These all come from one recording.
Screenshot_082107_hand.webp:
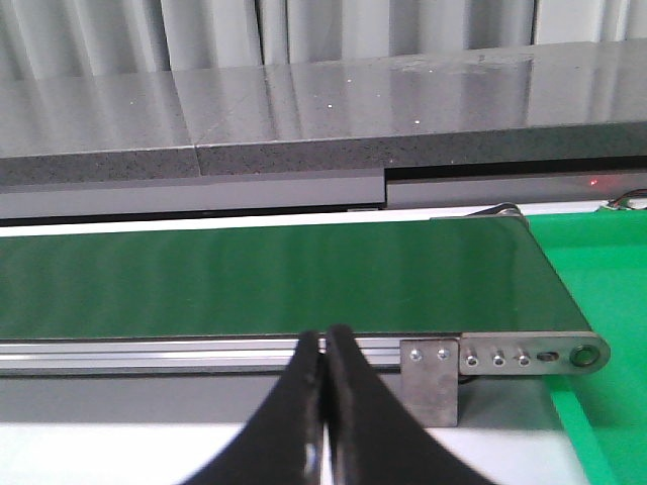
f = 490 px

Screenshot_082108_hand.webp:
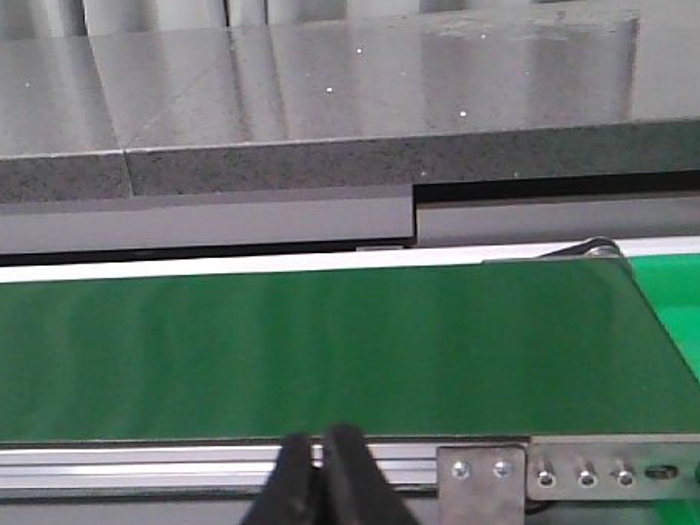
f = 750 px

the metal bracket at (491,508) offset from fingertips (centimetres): right by 6, down by 10, forward by 13
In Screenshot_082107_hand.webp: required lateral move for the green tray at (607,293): right
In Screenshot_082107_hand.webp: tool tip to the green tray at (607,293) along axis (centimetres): 23
